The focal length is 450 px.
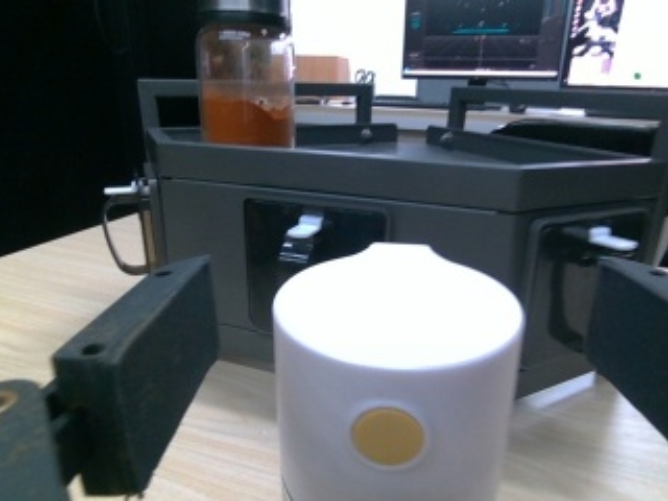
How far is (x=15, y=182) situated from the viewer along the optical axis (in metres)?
1.38

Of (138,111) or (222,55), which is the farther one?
(138,111)

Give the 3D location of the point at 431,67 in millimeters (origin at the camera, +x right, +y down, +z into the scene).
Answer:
(401, -752, 1845)

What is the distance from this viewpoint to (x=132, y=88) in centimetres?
152.4

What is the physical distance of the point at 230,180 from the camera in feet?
0.91

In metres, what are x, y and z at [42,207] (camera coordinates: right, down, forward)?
(-0.906, -0.133, 1.459)

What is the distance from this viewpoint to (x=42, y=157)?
1434 mm

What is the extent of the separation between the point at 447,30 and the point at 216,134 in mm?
1759

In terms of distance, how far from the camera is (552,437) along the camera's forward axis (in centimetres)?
25.1

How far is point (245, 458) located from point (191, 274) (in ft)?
0.61

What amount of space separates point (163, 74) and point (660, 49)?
5.478 feet

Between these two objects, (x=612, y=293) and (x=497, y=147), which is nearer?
(x=612, y=293)

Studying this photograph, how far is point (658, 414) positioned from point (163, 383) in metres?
0.09

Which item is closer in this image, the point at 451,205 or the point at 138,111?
the point at 451,205

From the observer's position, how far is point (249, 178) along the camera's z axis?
0.27 metres

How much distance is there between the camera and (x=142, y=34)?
1512mm

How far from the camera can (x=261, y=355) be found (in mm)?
309

